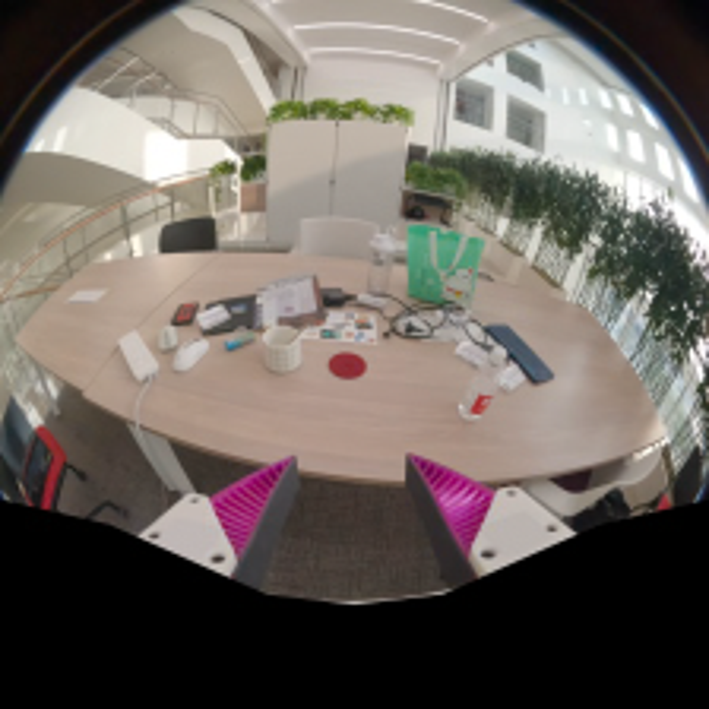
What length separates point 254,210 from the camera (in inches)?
114.58

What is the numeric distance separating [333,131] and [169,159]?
3.100 m

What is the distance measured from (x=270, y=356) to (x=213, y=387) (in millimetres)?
151

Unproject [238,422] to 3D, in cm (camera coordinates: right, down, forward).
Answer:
(-22.9, 13.6, 49.6)

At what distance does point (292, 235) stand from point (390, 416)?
10.074 ft

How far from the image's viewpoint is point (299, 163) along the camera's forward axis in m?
2.502

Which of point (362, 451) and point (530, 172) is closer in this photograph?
point (362, 451)

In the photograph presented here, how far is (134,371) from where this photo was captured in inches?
20.36

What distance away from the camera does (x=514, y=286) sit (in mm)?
1243

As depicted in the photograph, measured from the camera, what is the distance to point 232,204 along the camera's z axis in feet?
9.768

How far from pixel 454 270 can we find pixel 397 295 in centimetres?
22.6

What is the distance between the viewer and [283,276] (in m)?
1.005

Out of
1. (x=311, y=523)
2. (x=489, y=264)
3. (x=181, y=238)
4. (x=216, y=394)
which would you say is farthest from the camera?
(x=489, y=264)

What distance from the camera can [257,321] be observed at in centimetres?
74.4

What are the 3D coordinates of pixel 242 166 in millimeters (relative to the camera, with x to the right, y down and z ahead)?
(-1412, -2311, 2610)

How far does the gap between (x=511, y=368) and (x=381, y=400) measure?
0.399 metres

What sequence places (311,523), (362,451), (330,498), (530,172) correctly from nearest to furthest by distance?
1. (362,451)
2. (311,523)
3. (330,498)
4. (530,172)

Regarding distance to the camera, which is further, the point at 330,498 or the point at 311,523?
the point at 330,498

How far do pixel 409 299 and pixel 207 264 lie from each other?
2.967 ft

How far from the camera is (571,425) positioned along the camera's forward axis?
0.547 meters

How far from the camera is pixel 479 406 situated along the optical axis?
1.712 ft

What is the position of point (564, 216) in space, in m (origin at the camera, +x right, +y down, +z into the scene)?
(2.350, -1.532, 2.110)

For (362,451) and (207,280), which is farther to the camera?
(207,280)
